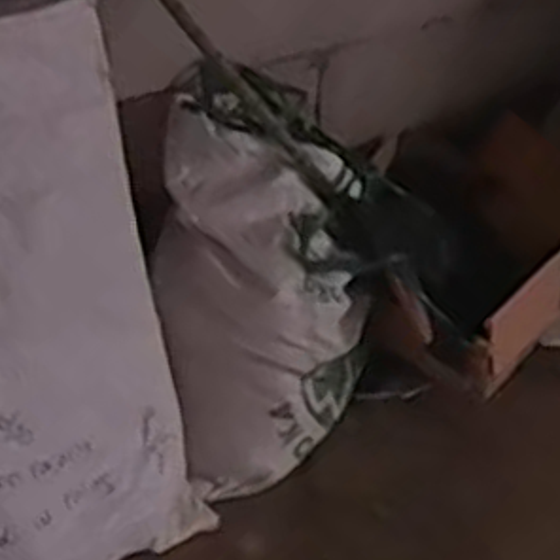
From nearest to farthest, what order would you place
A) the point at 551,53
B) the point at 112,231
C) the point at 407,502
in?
the point at 112,231, the point at 407,502, the point at 551,53

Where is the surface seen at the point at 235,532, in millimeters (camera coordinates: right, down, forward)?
(-59, 340, 1526)

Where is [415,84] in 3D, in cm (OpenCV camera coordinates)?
(20.2, -29.1, 178.4)

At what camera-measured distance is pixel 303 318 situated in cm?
154.3

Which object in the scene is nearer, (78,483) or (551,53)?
(78,483)

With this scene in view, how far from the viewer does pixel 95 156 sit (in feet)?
4.562

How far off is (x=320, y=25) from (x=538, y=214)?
412 mm

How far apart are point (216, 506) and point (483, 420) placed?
39.2 cm

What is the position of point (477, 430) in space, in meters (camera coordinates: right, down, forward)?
(0.274, 0.209, 1.594)

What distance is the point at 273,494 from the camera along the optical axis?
159.4cm

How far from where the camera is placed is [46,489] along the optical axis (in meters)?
1.420

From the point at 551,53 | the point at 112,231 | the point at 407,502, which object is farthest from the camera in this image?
the point at 551,53

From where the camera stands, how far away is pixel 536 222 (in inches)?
67.02

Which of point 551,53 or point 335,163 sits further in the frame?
point 551,53

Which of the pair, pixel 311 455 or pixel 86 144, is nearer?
pixel 86 144

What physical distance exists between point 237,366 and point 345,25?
20.12 inches

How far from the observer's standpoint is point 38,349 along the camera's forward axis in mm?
1341

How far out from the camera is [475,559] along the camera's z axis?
58.62 inches

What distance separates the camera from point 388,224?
166.3 centimetres

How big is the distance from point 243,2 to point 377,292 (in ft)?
1.408

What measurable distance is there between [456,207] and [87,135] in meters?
0.573

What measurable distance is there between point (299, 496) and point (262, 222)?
374mm

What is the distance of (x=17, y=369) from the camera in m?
1.340
